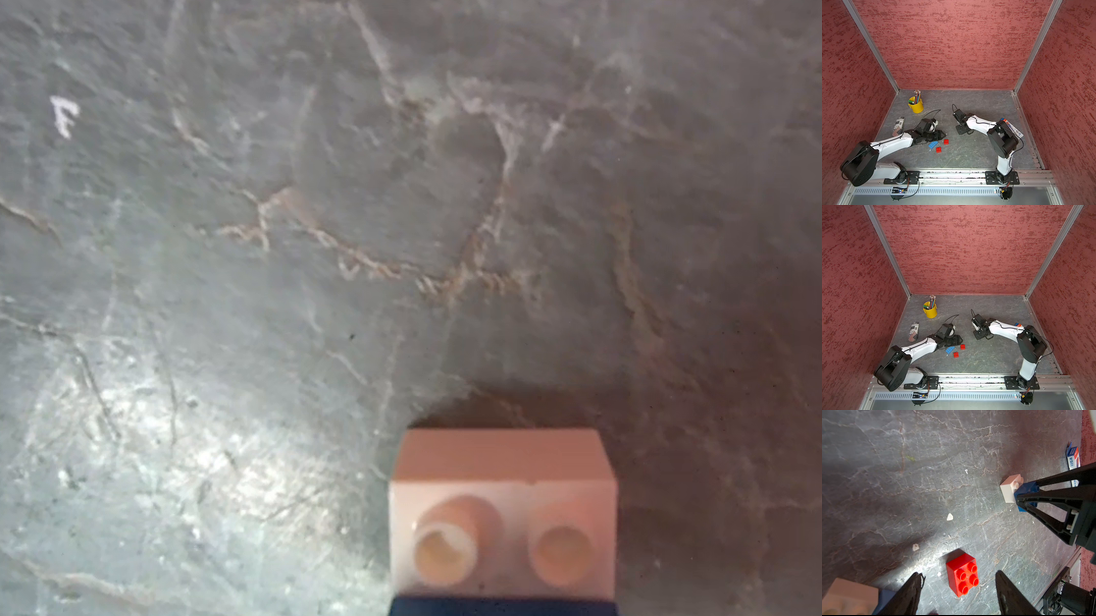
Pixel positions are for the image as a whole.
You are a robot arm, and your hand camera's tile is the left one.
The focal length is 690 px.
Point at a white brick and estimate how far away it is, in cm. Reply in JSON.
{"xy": [502, 504], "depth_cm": 9.5}
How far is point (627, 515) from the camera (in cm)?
11.7
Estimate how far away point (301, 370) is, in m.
0.113
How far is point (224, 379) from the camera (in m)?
0.113
